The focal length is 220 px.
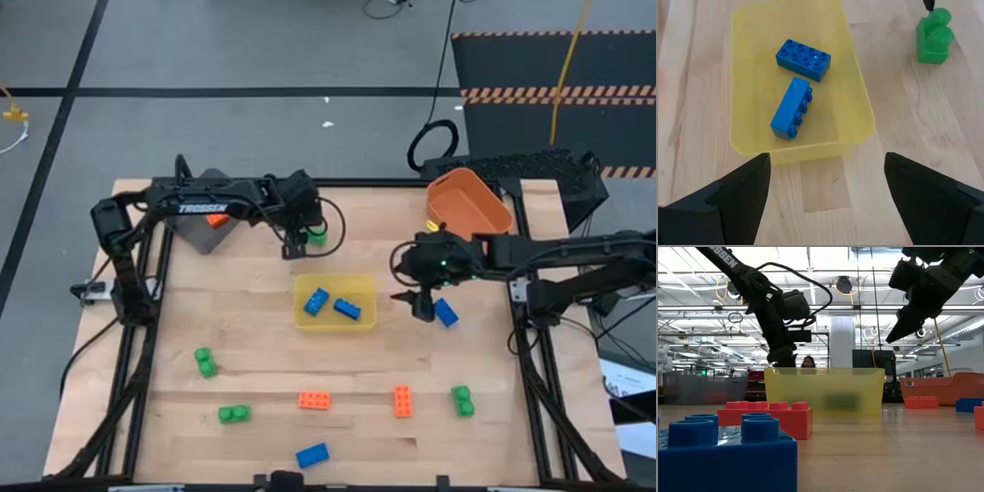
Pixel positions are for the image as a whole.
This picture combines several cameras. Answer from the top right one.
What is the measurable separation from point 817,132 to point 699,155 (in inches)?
5.36

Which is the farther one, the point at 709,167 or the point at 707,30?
the point at 707,30

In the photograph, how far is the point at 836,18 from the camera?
0.875ft

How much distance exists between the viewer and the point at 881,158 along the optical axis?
244 millimetres

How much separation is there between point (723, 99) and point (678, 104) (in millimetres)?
58

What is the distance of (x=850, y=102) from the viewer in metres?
0.271

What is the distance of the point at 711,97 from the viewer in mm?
271

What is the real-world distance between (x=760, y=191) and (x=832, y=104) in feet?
0.630

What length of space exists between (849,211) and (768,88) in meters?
0.172

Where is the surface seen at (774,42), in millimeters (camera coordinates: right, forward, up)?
(-64, 298, 109)

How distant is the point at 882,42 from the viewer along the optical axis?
0.313 meters

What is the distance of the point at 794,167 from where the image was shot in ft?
0.777

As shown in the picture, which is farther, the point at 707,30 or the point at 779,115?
the point at 707,30

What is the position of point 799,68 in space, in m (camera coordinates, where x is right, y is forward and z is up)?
(-0.027, 0.273, 0.067)

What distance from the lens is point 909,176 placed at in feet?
0.284

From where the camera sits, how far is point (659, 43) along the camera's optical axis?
307 mm

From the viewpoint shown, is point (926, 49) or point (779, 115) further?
point (926, 49)
